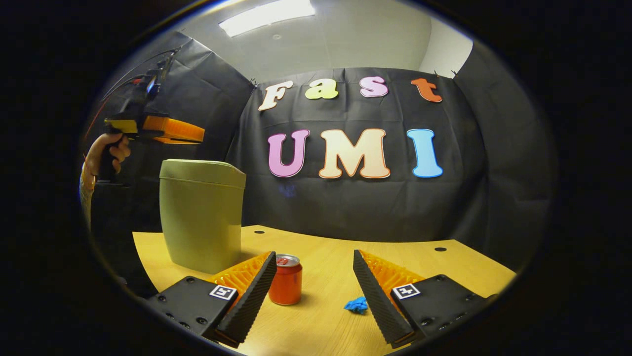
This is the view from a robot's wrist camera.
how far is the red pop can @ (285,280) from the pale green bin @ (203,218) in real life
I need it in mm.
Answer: 206 millimetres
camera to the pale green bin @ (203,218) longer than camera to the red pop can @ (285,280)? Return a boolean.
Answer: true
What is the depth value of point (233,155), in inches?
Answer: 39.9 inches
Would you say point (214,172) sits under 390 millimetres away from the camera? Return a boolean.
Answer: true
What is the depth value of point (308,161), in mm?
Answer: 855 millimetres
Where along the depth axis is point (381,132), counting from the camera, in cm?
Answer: 71.6 centimetres
